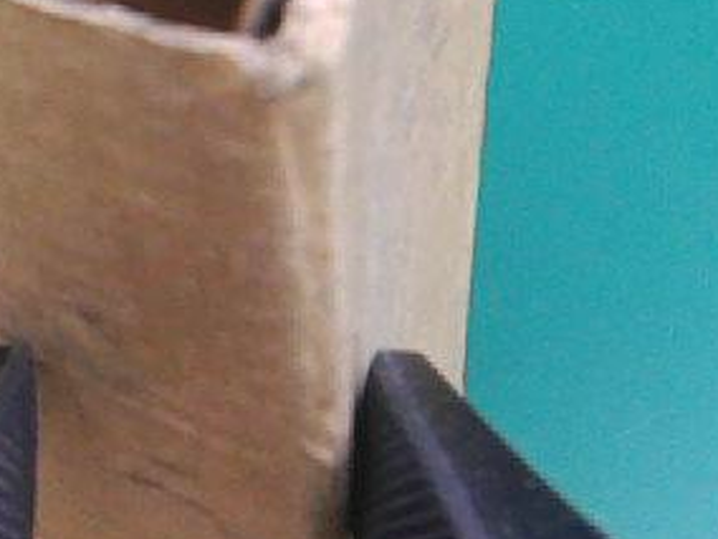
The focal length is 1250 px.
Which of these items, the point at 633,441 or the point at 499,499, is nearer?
the point at 499,499

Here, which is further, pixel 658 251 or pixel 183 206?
pixel 658 251

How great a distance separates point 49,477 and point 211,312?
0.045 m

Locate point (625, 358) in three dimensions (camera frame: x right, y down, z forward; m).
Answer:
(0.056, 0.018, 0.284)

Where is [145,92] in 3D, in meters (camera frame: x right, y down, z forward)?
(-0.015, -0.012, 0.086)

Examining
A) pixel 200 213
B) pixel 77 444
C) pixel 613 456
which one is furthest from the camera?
pixel 613 456

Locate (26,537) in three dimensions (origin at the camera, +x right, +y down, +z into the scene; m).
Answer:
(-0.030, 0.024, 0.114)

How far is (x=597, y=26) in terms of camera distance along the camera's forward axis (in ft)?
1.101

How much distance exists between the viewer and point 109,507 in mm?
137

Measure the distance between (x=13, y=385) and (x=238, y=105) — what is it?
3.8 centimetres

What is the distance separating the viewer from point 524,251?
0.299 meters

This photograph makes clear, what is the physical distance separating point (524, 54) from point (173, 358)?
0.782ft

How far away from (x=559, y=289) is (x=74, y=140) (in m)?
0.210

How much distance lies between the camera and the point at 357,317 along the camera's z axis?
11.0 centimetres

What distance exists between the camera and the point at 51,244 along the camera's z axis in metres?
0.105

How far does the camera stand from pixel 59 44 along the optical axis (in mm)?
86

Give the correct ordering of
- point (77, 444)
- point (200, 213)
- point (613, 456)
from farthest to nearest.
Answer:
point (613, 456) → point (77, 444) → point (200, 213)

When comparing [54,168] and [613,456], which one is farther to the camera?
[613,456]

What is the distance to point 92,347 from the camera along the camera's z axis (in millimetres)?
114

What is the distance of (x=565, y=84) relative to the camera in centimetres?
32.4

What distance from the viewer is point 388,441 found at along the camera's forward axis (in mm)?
109

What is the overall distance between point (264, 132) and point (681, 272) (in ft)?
0.730
